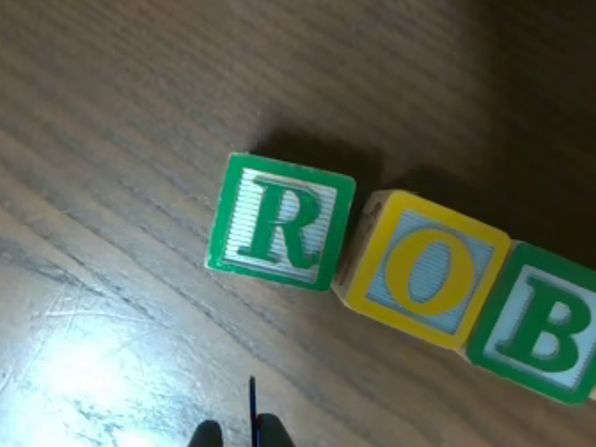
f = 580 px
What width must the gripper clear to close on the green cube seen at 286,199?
about 3cm

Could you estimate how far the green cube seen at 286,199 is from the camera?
about 13cm

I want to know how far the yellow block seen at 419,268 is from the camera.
about 13cm

